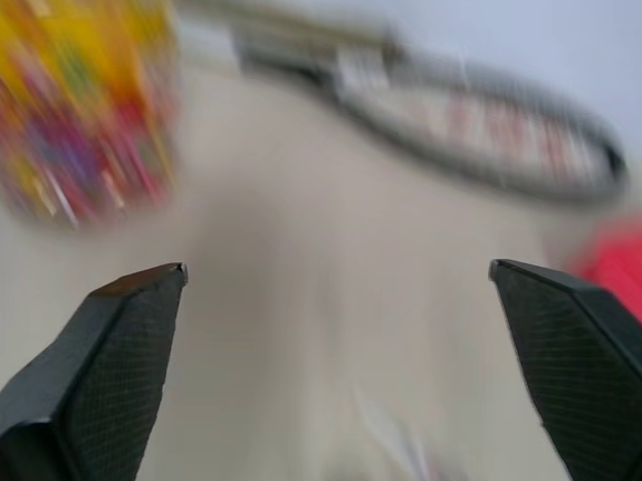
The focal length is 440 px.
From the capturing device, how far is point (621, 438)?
0.205 feet

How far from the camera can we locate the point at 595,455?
6.8cm

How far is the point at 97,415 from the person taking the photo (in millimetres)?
62

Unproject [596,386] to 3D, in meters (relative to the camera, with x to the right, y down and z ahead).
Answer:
(0.042, 0.023, 0.067)

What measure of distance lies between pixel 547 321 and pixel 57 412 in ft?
0.261

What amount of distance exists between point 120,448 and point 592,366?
0.075m

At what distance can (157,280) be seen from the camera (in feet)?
0.282

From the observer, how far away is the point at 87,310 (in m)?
0.071

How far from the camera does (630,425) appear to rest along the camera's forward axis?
6.1 centimetres

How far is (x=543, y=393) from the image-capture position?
82 mm

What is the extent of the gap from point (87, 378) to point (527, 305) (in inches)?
3.14

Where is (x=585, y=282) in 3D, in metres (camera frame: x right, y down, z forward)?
(0.048, 0.008, 0.080)

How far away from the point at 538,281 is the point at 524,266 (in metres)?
0.012

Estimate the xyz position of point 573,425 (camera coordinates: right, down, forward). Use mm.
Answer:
(42, 31, 73)

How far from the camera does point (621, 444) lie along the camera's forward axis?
0.063 metres

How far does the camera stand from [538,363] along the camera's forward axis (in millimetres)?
84
